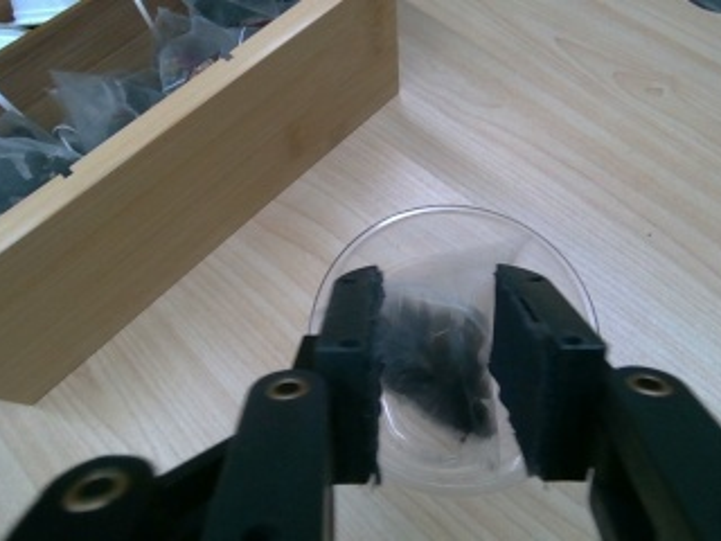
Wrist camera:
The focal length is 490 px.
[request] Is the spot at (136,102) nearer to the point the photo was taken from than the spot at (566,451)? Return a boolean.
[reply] false
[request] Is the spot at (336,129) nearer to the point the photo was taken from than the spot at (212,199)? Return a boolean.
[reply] false
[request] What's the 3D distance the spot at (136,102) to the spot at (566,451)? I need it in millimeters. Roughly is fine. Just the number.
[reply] 207
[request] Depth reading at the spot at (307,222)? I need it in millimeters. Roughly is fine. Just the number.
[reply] 241
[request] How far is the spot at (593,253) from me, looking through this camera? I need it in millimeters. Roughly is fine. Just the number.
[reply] 219
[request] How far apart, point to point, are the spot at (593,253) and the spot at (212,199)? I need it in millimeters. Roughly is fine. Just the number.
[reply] 172
